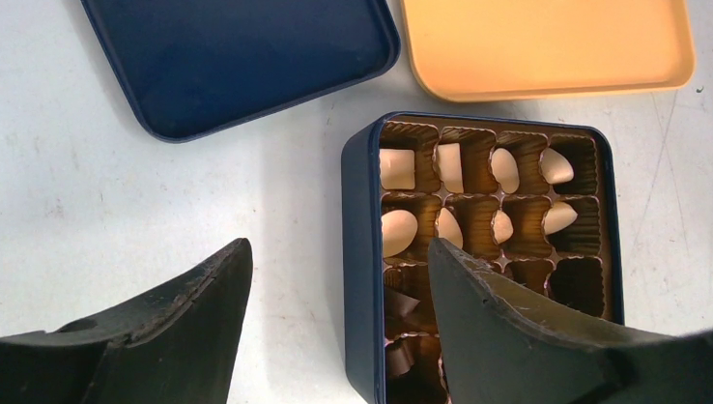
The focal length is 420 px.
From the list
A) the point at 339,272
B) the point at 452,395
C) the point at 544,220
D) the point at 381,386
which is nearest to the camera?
the point at 452,395

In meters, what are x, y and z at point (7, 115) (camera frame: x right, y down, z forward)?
(-0.196, -0.048, 0.224)

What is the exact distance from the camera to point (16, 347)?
42 millimetres

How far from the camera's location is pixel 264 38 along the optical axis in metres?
0.276

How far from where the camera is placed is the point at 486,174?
29.5 cm

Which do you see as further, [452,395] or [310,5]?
[310,5]

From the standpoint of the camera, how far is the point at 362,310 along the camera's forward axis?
252mm

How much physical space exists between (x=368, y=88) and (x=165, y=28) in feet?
0.457

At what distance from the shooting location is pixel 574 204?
0.313 meters

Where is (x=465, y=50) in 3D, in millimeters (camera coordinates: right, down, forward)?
(86, -120, 329)

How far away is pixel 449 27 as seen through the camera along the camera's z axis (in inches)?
12.85

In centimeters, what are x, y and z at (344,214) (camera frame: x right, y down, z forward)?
(-0.8, 0.8, 28.1)

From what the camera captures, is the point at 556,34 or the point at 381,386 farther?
the point at 556,34

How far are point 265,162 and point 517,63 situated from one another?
0.227 metres

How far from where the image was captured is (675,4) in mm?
411

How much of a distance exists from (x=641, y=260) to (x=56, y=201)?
45.7 centimetres

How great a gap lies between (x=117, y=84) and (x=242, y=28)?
87 mm

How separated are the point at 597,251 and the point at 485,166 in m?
0.102

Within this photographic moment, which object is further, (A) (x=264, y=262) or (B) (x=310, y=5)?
(B) (x=310, y=5)

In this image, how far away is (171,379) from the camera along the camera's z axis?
7.9 cm

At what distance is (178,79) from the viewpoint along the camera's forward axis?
25.6 cm

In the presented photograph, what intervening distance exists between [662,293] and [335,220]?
0.320m

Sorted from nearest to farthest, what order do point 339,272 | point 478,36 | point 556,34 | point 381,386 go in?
point 381,386, point 339,272, point 478,36, point 556,34
